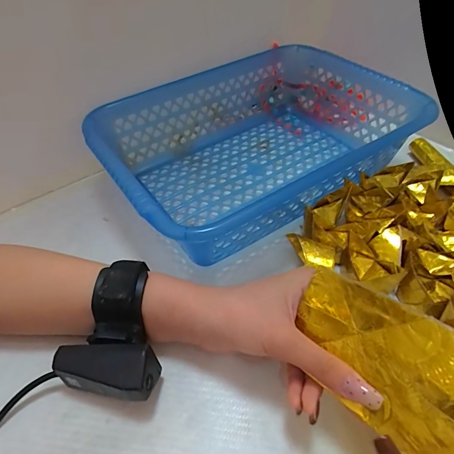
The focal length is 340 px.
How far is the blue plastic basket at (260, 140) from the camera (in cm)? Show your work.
Opposite edges: (146, 221), (401, 82)
True size ≈ 33.3 cm
Size in pixels = √((401 - 146)² + (221 - 82)²) = 290 px
Distance from the camera = focal length · true size / size in pixels = 340 · 33.3 / 290 = 39.0 cm
